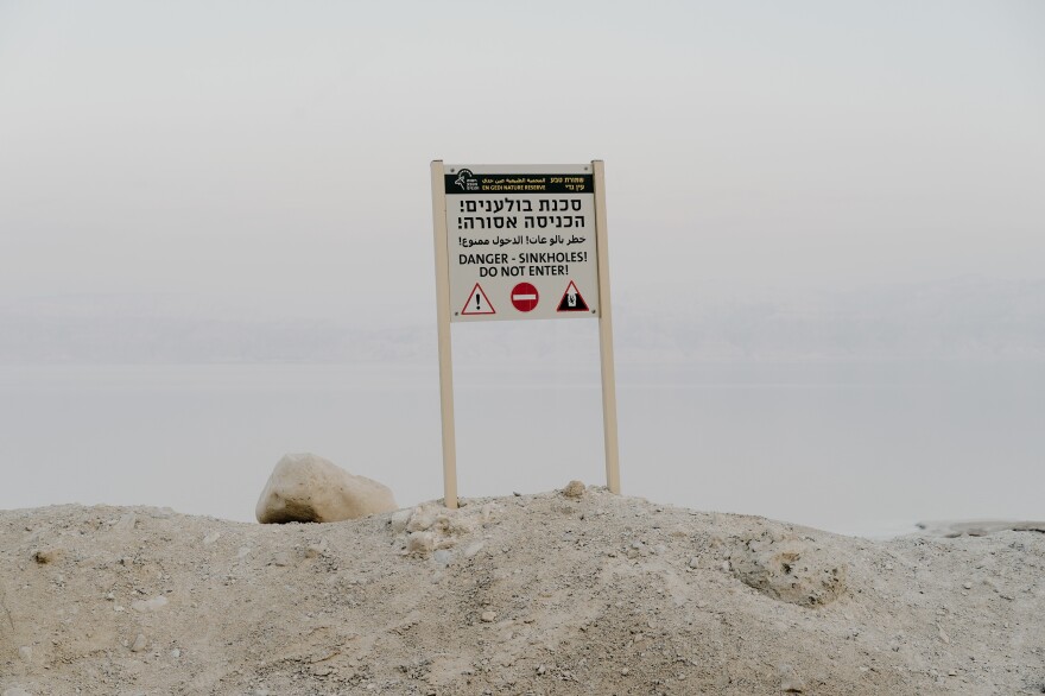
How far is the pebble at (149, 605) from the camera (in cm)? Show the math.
Endpoints: (132, 608), (167, 600)
Actual size ≈ 29.0 cm
Size in pixels = √((167 − 132)² + (608 − 600)²) = 36 px
Focal length ≈ 890 px
Distance from the camera = focal length × actual size ÷ size in pixels = 890 × 29.0 ÷ 36 = 716.9 cm
